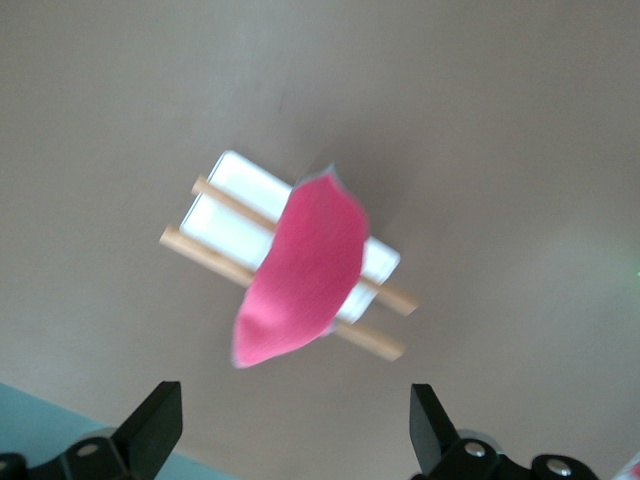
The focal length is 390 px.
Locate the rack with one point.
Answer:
[225,216]

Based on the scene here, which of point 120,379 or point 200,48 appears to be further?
point 120,379

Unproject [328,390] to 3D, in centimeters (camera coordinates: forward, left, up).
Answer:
(51.2, -0.7, -19.3)

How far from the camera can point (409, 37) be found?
40.0cm

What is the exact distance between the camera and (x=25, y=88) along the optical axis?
37.4 centimetres

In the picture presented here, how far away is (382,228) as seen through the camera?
45.7 centimetres

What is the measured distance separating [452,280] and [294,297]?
0.258m

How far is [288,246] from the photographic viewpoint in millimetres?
314

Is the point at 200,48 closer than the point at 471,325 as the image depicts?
Yes

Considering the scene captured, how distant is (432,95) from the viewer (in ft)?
1.378

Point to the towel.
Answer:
(303,273)

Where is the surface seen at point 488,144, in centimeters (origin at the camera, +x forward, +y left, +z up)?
(44.3, -19.0, 11.5)

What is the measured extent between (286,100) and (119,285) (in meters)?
0.280

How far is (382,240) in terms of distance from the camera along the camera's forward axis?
0.461 m

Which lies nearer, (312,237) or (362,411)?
(312,237)

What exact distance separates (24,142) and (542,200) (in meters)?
0.577

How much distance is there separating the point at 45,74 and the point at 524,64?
0.494 m

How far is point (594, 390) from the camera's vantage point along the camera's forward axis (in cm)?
56.2

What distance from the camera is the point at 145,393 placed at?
484mm
